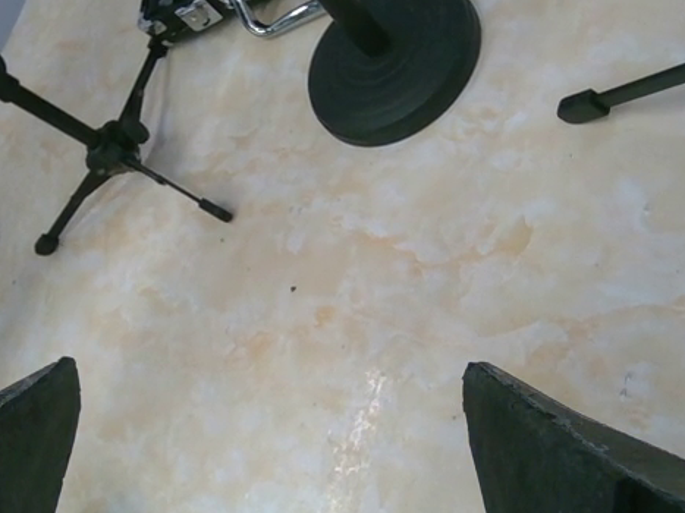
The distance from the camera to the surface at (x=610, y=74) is 323 millimeters.
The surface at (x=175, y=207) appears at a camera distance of 465 millimeters.
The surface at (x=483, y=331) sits 311 millimeters from the camera.
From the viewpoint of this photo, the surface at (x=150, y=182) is 490 millimeters away.
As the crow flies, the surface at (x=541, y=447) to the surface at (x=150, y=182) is 436 millimeters.
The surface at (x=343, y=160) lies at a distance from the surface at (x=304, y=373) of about 132 millimeters.
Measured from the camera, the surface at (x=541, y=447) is 105 millimeters away.
